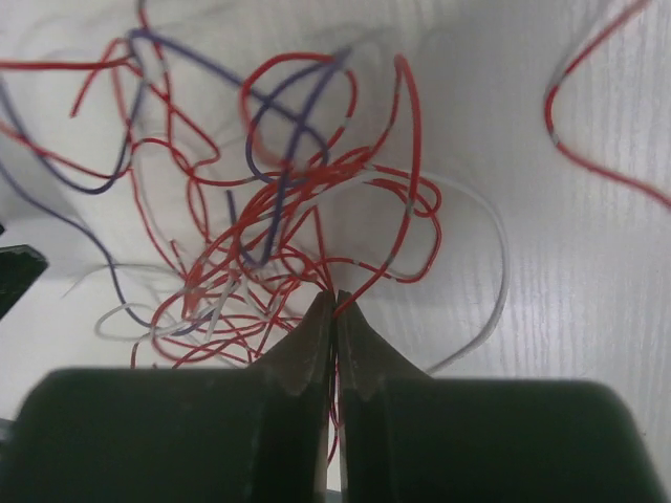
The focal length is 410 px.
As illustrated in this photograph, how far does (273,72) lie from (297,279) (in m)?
0.076

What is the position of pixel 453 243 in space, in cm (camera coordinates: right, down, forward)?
(3.8, -0.4, 13.3)

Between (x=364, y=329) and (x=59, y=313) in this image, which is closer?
(x=364, y=329)

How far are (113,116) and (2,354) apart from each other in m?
0.266

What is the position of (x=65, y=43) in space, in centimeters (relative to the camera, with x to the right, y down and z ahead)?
(-9.5, -7.5, 14.2)

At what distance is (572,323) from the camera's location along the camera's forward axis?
135 mm

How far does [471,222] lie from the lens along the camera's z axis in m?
0.127

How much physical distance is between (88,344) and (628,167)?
0.285 meters

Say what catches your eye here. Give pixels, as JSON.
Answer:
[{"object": "red cable", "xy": [379, 272]}]

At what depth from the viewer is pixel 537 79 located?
10.1cm

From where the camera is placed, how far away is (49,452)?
0.096ft

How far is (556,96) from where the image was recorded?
0.335 feet

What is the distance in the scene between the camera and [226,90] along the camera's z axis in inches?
5.15

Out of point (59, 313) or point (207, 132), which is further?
point (59, 313)

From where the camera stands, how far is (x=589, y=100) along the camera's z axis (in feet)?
0.328

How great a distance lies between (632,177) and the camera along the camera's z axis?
0.347 feet

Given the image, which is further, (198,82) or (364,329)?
(198,82)

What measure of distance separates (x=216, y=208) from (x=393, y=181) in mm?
71
